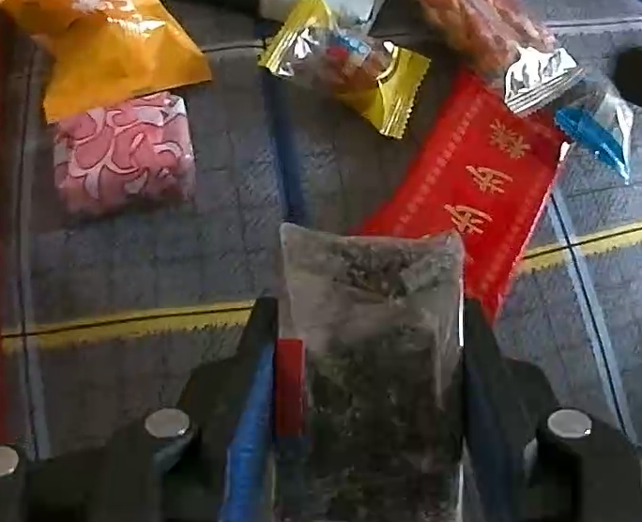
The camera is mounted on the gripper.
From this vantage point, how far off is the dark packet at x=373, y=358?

Approximately 106 millimetres.

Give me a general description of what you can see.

Several small packets and wrapped items are scattered on a dark grey checked cloth with yellow, blue and pale stripes. Your gripper's two dark jaws reach in from the bottom, with a clear packet of dark contents between them.

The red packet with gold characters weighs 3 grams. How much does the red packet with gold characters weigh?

The red packet weighs 3 grams.

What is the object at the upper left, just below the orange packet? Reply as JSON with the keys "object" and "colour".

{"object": "small wrapped packet with a swirly pattern", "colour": "pink and white"}

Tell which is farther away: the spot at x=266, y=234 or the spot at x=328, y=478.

The spot at x=266, y=234 is more distant.

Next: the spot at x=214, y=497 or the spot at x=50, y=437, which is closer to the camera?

The spot at x=214, y=497 is in front.

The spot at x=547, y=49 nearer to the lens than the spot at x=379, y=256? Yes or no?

No.

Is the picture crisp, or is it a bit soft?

The picture is a bit soft, with fine details looking slightly blurred.

